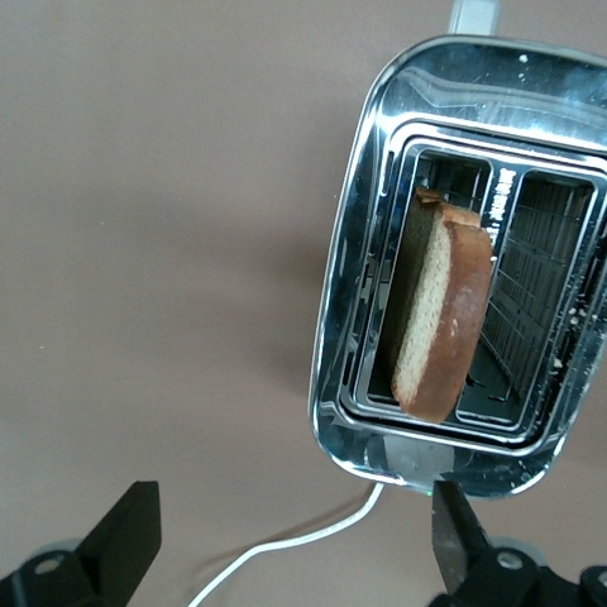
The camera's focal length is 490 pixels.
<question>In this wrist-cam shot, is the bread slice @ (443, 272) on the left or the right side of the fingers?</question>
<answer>right</answer>
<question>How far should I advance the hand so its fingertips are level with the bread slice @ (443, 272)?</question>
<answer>6.2 centimeters</answer>
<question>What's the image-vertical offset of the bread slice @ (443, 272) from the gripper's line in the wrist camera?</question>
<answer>7.3 centimeters up</answer>
